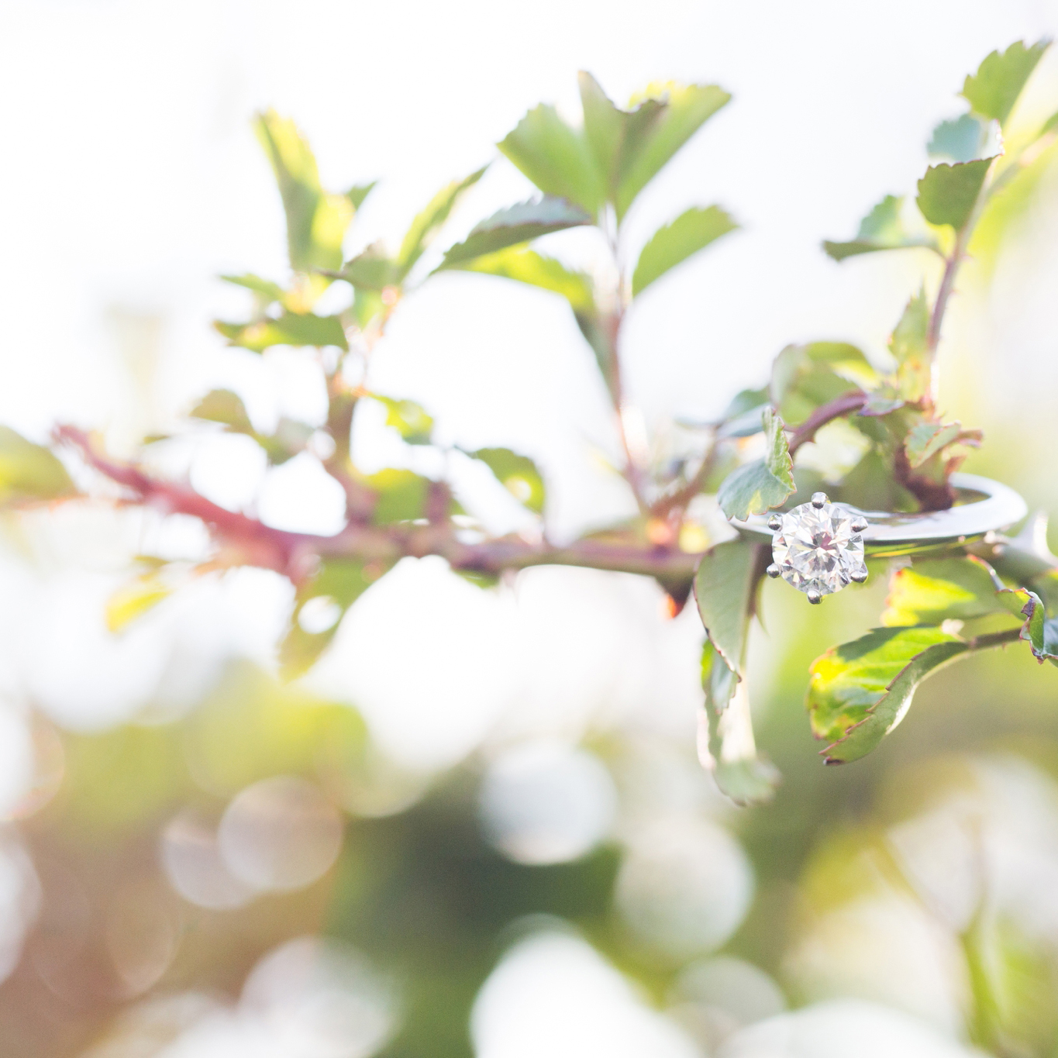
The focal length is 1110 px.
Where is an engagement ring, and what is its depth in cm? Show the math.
Pixel: (863, 535)
Endpoints: (770, 554), (1025, 506)
Apparent size = sqrt((1025 - 770)^2 + (554 - 506)^2) = 259 px
True size ≈ 1.8 cm
Depth = focal length * true size / apparent size = 1110 * 1.8 / 259 = 7.7 cm
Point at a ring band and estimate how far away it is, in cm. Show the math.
Pixel: (925, 525)
Endpoints: (740, 532), (1026, 506)
Apparent size = sqrt((1026 - 740)^2 + (532 - 506)^2) = 287 px
True size ≈ 2.0 cm
Depth = focal length * true size / apparent size = 1110 * 2.0 / 287 = 7.7 cm
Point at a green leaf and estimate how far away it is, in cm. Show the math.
Pixel: (725, 671)
Endpoints: (721, 544), (737, 801)
Apparent size = sqrt((737 - 721)^2 + (801 - 544)^2) = 257 px
True size ≈ 1.8 cm
Depth = focal length * true size / apparent size = 1110 * 1.8 / 257 = 7.8 cm
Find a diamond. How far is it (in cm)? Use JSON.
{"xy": [818, 549], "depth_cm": 7.8}
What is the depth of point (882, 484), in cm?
8.2
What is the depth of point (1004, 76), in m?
0.086
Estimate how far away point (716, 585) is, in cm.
7.8
